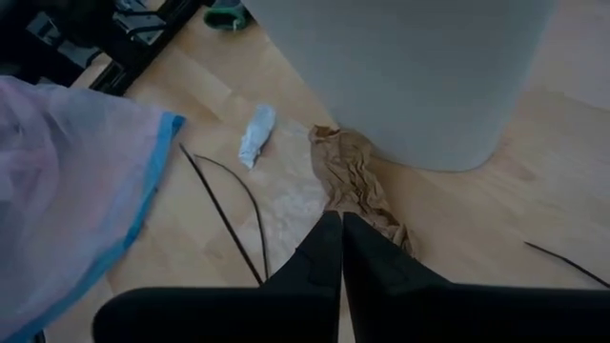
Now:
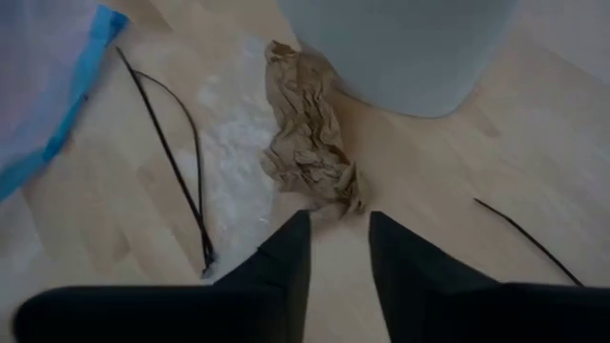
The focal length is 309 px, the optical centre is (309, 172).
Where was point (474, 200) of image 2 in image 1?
[524, 243]
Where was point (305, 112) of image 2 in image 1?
[351, 182]
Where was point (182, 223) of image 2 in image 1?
hidden
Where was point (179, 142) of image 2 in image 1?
[239, 219]
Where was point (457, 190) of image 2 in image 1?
[505, 235]
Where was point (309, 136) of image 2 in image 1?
[357, 202]
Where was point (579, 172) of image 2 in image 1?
out of view
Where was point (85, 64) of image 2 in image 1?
[154, 161]
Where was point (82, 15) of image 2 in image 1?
[150, 122]
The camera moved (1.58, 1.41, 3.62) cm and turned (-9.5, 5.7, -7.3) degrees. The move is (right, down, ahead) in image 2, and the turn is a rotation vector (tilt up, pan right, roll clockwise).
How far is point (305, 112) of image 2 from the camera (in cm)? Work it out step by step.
Same point in image 1: (351, 182)
Lens distortion: small
Without the rotation = (351, 182) rotated by (9.5, -5.7, 7.3) degrees = (322, 134)
Parallax in y = 134 - 112 = 22 px
Pixels from centre = 134 - 172 = -38 px
Depth = (focal length × move down - pixels from centre × move ahead) / parallax = (309 × 1.41 - (-38) × 3.62) / 22 = (435.69 - (-137.56)) / 22 = 573.25 / 22 = 26.1 cm
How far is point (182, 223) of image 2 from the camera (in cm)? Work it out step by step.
Same point in image 1: hidden, so can't triangulate
Depth ≈ 31.4 cm
